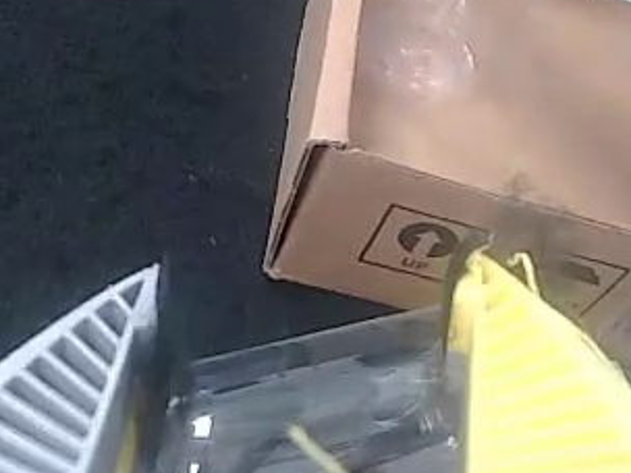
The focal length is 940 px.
Q1. Give me the depth of the spot at 221,420. [inches]
A1. About 6.7 inches from the camera.

Q2. Of the spot at 358,171 and the spot at 279,471, which sits deeper in the scene?
A2. That would be the spot at 358,171.

Q3. Which is the more faraway one, the spot at 505,420 or the spot at 98,73?
A3. The spot at 98,73, I'd say.

